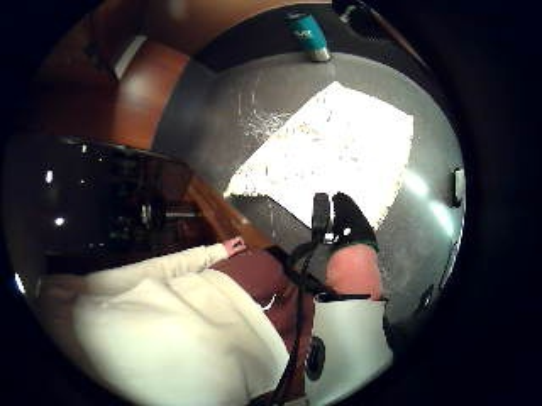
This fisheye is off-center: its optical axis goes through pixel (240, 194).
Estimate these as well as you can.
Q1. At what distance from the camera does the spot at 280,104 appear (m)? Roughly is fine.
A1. 0.35 m

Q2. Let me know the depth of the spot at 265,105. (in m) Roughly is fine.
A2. 0.38 m

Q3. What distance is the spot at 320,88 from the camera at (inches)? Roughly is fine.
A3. 10 in

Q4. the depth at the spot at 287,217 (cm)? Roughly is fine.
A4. 31 cm

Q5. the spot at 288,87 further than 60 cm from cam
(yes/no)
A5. No

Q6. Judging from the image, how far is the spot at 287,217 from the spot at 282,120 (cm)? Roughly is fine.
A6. 27 cm

